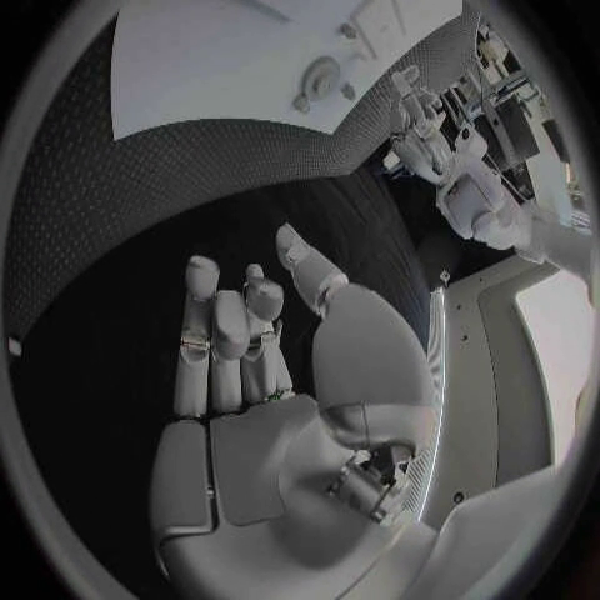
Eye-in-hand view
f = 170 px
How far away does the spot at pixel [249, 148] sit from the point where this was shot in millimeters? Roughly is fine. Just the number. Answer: 221
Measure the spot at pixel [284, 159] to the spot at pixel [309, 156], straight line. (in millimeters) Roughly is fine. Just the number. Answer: 86
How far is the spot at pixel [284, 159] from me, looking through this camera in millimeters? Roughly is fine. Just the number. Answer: 310
